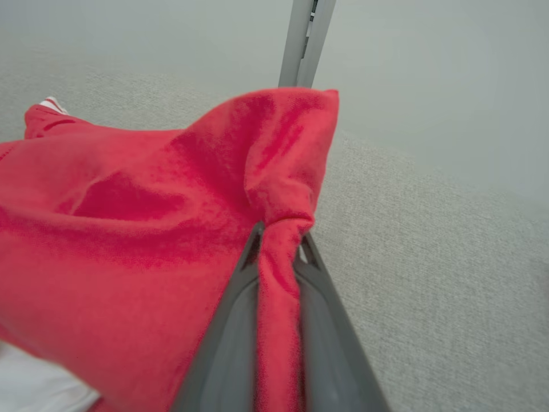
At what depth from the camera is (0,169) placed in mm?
145

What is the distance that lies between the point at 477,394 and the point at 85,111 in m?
0.35

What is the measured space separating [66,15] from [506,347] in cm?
106.4

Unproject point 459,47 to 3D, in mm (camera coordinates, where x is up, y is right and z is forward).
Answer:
(272, 318, 479)

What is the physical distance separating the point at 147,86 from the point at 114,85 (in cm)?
3.5

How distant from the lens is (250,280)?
7.7 cm

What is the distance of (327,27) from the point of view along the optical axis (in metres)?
0.53

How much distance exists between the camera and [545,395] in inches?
6.03

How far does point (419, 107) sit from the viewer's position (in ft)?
1.83

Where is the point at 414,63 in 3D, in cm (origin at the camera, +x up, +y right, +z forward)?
(26.1, 25.8, 51.6)

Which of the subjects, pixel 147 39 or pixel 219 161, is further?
pixel 147 39

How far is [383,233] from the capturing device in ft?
0.71

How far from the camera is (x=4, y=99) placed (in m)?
0.24

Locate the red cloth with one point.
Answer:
[131, 228]

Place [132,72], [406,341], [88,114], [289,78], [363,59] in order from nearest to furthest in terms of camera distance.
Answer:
1. [406,341]
2. [88,114]
3. [132,72]
4. [363,59]
5. [289,78]

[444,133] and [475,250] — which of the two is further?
[444,133]

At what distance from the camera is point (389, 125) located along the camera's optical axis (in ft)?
1.97
